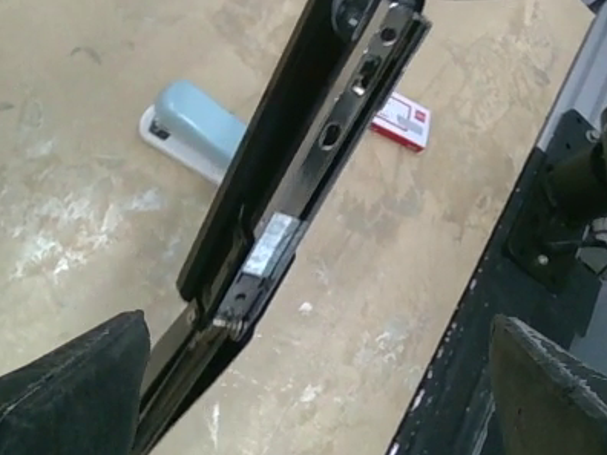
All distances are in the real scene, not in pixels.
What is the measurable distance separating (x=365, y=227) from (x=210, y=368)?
28.1 cm

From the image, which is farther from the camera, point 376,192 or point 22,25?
point 376,192

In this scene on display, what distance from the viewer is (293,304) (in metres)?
0.471

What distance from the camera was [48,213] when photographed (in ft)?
1.367

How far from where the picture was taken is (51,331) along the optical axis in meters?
0.398

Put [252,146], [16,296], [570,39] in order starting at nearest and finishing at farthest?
[252,146] → [16,296] → [570,39]

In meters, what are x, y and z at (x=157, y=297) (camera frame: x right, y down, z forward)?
(-0.093, 0.045, 0.431)

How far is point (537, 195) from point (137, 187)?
36.2 centimetres

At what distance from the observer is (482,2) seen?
25.96 inches

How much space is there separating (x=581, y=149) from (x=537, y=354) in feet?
1.707

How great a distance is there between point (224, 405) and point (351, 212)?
0.580ft

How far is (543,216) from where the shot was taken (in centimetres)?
58.9

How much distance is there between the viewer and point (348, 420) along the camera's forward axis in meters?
0.463

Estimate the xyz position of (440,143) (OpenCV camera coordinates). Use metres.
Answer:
(0.123, -0.075, 0.578)

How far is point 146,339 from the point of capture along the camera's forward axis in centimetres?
14.9

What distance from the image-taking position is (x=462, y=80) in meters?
0.613

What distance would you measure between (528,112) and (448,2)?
135 mm

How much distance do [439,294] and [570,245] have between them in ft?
0.476

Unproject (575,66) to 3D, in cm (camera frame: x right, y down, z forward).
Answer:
(29.8, -17.6, 69.6)

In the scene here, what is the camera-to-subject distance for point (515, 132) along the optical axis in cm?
62.7

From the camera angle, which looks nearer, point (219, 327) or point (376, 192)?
point (219, 327)

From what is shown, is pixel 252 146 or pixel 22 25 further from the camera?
pixel 22 25

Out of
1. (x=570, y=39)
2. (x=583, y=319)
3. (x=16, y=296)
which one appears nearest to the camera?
(x=16, y=296)
